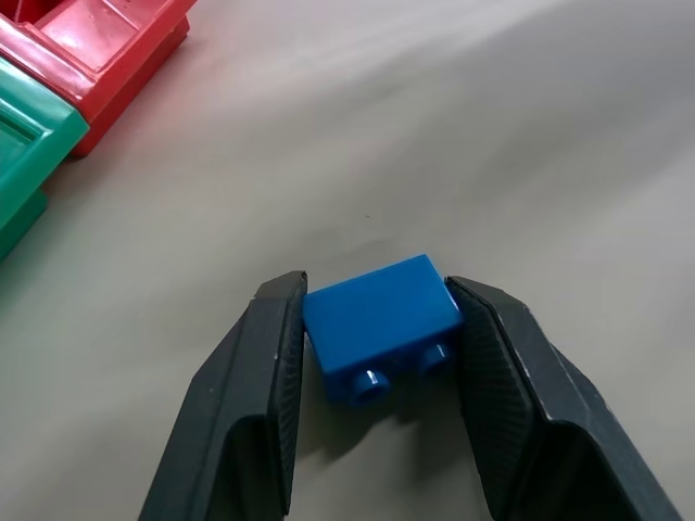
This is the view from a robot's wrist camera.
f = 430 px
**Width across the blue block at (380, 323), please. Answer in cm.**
roughly 3.1 centimetres

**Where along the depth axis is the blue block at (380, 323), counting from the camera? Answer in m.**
Maybe 0.089 metres.

